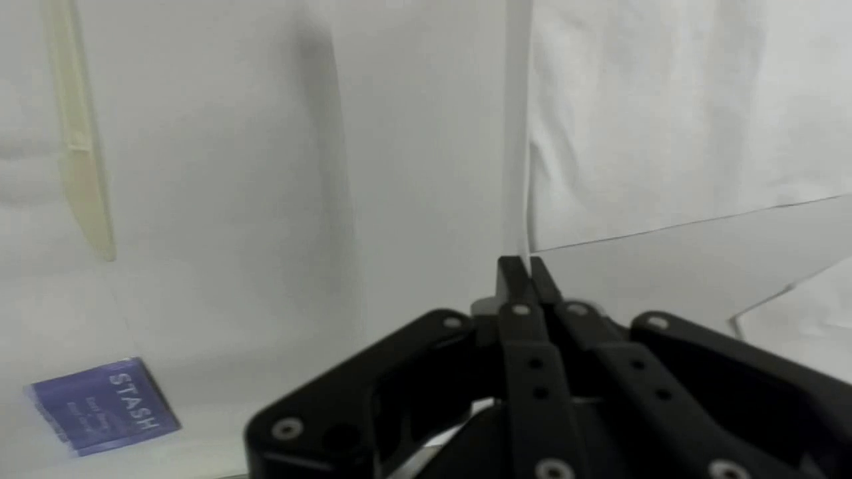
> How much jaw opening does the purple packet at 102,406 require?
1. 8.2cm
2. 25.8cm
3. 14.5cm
1. 8.2cm
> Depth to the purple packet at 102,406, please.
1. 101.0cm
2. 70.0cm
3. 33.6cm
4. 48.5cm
3. 33.6cm
